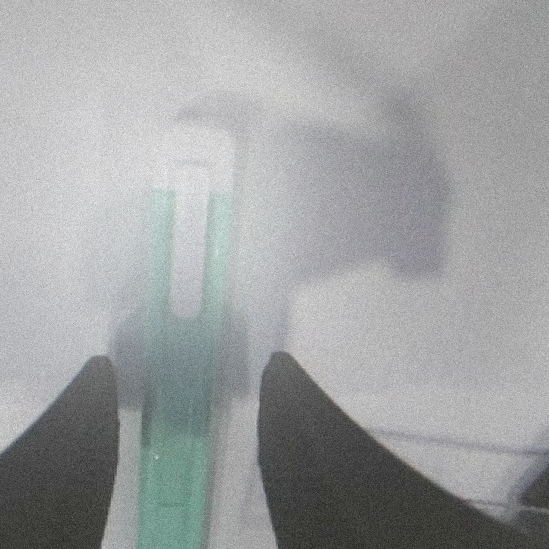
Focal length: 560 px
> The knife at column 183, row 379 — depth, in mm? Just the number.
114
